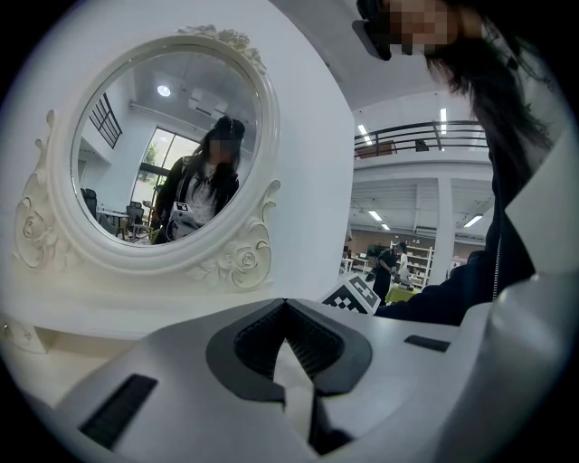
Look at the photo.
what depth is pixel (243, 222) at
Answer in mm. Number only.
313
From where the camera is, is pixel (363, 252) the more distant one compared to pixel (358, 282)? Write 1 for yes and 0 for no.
1
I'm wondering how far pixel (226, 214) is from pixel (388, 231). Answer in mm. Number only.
5966
